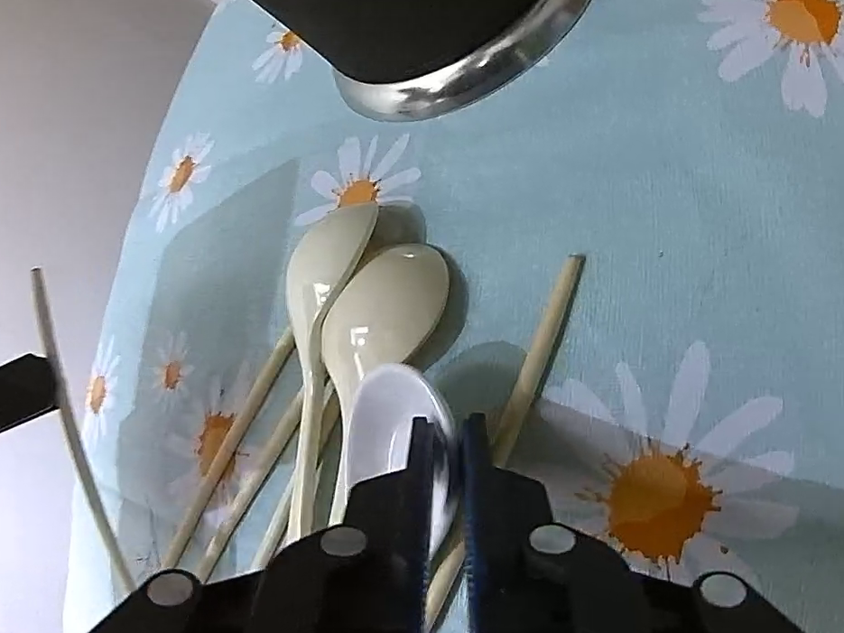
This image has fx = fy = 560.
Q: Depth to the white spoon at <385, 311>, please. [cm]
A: 14.4 cm from the camera.
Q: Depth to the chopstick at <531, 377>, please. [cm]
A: 13.2 cm from the camera.
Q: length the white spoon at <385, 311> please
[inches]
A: About 1.8 in, I think.
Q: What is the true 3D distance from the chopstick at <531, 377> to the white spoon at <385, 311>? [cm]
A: Somewhere around 4.1 cm.
